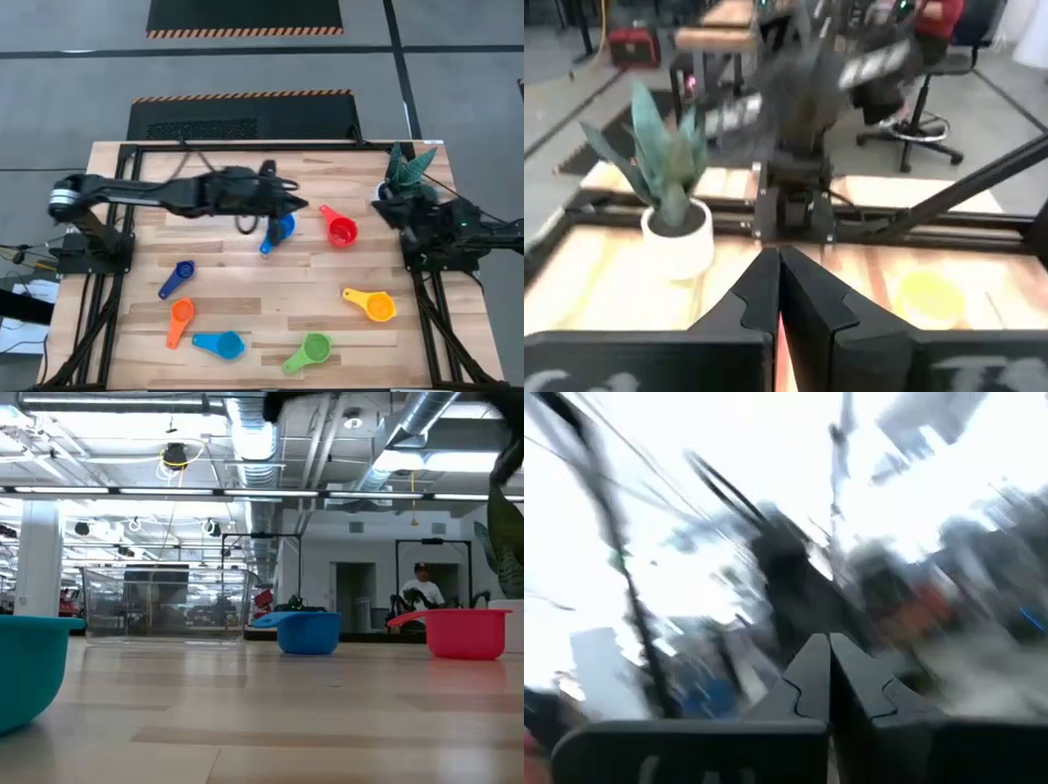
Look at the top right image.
Is the white pot at pixel (677, 235) positioned to the left or right of the gripper in this frame? Tell me briefly.
=> Confirmed: left.
What distance along the pointing axis separates the jaws from the white pot at pixel (677, 235)? Tell me briefly.
=> It's 31.9cm.
